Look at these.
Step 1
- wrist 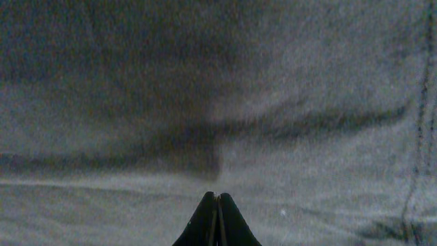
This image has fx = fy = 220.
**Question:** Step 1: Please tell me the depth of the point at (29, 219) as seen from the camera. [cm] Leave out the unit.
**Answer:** 17.6

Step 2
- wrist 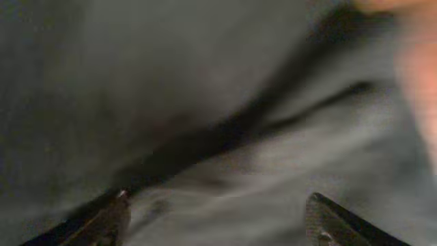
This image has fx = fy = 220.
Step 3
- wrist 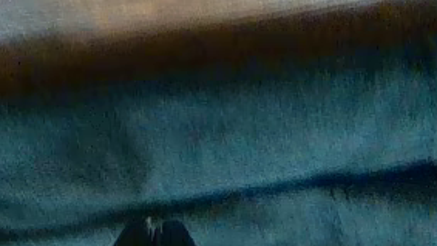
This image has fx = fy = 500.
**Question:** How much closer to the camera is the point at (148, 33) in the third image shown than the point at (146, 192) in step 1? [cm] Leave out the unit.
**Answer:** 3.2

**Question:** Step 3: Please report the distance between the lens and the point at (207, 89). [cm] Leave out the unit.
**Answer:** 10.2

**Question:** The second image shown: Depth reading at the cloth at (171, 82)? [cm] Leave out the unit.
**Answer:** 14.4

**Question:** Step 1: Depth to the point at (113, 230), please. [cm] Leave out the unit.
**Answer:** 15.7

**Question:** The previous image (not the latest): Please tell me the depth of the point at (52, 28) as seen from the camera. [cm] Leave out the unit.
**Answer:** 14.2

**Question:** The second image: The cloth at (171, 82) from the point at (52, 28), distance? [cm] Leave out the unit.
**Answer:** 8.4

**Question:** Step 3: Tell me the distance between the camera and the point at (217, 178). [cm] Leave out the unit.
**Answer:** 11.1

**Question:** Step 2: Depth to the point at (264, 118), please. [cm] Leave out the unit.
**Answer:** 13.8

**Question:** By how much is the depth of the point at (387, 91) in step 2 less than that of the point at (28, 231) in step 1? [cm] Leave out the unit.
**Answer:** 5.2

